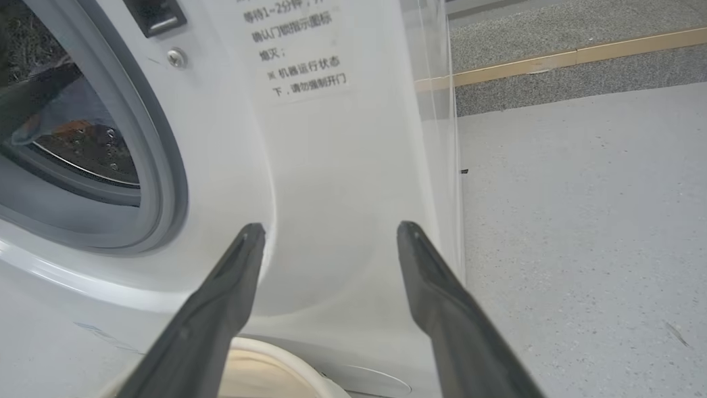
**Can you see whether point column 322, row 141 or point column 2, row 166 is farther from the camera?**
Point column 2, row 166

**Does the gap between the lens and point column 514, row 58 exceed 2000 millimetres? (yes/no)**
No

**Where along the depth axis is point column 674, row 298, counting from the camera, in millimetres?**
481 millimetres

**camera to point column 572, row 210 longer than camera to point column 94, row 243? (yes/no)**
Yes

